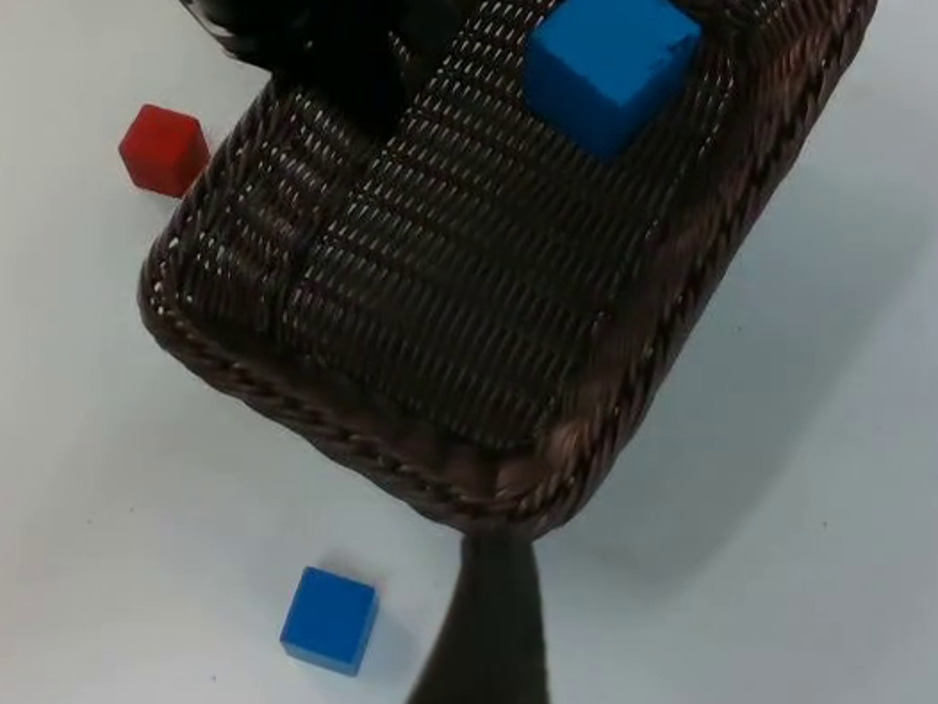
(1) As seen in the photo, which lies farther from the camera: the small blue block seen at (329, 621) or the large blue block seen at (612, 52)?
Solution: large blue block
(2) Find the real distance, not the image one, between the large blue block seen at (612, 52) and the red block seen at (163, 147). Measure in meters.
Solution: 0.205
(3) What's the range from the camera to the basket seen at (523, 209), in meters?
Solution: 0.494
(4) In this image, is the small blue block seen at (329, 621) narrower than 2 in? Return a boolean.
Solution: true
